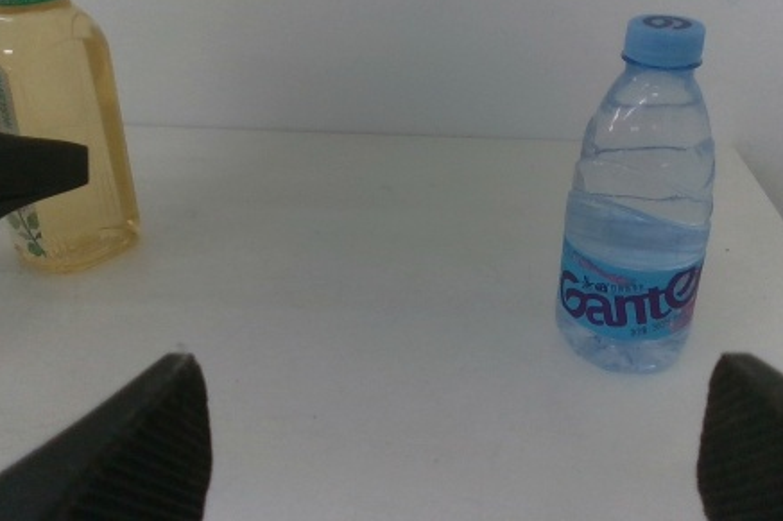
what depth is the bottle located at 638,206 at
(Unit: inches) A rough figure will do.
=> about 14 inches
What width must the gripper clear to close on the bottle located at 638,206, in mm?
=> about 60 millimeters
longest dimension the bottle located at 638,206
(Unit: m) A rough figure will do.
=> about 0.16 meters
